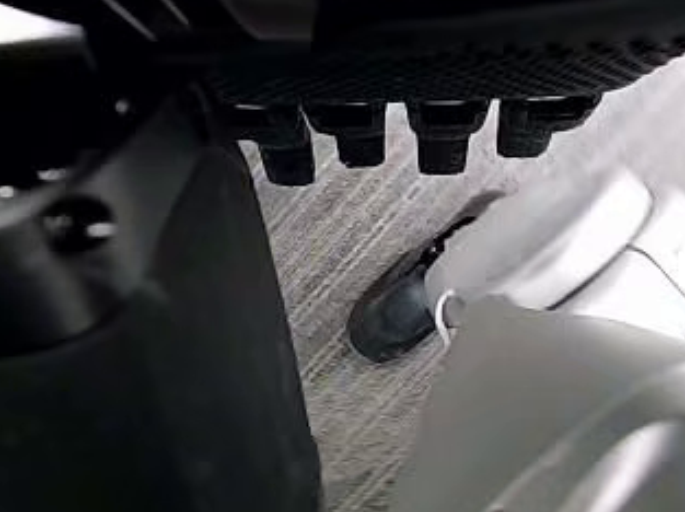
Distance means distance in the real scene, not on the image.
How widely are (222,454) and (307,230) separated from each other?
0.535 m

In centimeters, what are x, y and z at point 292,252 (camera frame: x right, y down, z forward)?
(-4.4, -0.2, 59.5)

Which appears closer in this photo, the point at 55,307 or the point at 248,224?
the point at 55,307

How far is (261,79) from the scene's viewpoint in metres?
0.072

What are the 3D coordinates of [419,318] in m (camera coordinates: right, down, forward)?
(0.065, 0.053, 0.551)

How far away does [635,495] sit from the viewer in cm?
6.4

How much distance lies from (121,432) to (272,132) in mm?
68

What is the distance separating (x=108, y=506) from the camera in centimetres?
5.5

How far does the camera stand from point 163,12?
5.6cm

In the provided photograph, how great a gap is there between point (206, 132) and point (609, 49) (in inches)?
1.52

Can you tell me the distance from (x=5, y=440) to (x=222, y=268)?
0.071ft

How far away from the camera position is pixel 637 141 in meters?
0.554

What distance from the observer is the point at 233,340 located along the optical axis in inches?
2.41

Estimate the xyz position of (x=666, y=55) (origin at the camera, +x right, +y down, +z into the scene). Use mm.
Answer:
(33, -20, 66)

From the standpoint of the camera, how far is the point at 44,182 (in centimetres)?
4.9

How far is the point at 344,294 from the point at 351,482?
172 mm

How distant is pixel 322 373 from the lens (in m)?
0.594

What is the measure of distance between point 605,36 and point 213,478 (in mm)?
52

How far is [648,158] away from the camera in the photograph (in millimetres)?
553
